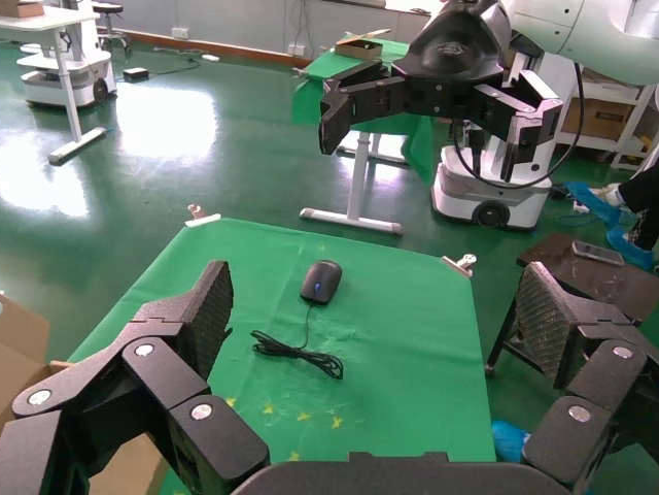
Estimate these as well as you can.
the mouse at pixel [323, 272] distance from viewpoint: 0.814 metres
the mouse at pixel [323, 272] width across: 0.061 metres
